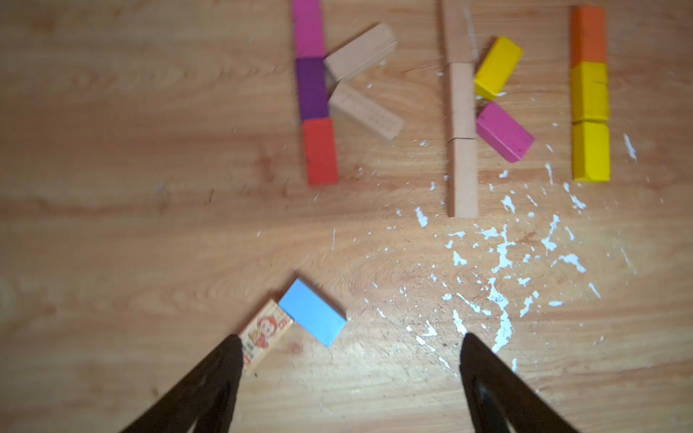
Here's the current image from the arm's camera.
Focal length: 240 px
If you covered the half of the photo that doesn't show the short yellow block at [588, 75], which half would stay visible, left or right?
A. right B. left
A
Would the left arm have the shorter reach to the short yellow block at [588, 75], if arms stood at the photo's left and right edges?
A. yes B. no
B
From the camera's view, which side of the magenta block at [499, 130], right or left, is nearer to the gripper?
A. left B. right
A
